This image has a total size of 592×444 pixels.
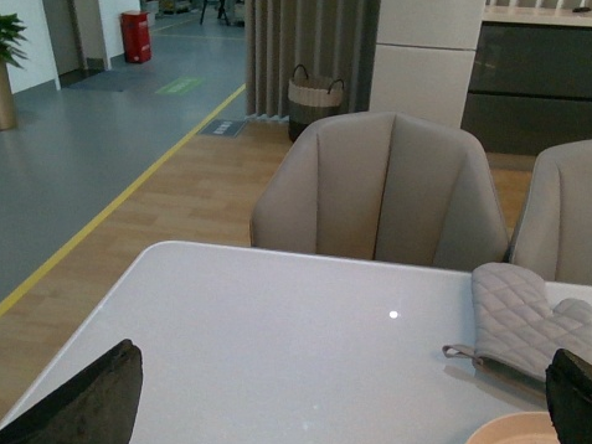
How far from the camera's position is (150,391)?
54.0 cm

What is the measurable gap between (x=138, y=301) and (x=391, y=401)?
37.3cm

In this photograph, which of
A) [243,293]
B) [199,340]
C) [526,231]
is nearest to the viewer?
[199,340]

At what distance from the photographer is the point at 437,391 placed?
54.8 cm

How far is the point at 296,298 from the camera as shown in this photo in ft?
2.330

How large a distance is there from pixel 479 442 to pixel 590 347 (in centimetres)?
22.9

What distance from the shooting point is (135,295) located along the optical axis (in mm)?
706

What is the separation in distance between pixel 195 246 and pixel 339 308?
0.286 m

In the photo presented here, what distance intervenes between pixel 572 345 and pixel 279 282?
0.398 m

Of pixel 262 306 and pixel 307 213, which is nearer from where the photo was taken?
pixel 262 306

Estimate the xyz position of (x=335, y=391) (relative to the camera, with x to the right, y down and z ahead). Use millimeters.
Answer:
(45, 191, 546)

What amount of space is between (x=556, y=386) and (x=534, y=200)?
83.9 cm

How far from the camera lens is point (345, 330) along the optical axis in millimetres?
643

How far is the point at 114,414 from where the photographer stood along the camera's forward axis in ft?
0.278

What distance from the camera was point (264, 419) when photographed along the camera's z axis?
0.507 metres

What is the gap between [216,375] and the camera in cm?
56.5

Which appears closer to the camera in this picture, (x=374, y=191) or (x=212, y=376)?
(x=212, y=376)

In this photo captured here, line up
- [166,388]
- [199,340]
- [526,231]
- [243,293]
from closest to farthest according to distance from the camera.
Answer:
[166,388], [199,340], [243,293], [526,231]

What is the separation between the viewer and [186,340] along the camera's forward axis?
620 mm

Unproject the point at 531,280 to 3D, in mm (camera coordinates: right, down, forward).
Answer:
(340, 85, 708)

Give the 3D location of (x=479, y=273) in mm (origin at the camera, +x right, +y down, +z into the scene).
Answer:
(270, 76, 724)

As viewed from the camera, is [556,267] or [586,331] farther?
[556,267]

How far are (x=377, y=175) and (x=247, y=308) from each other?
0.364 meters
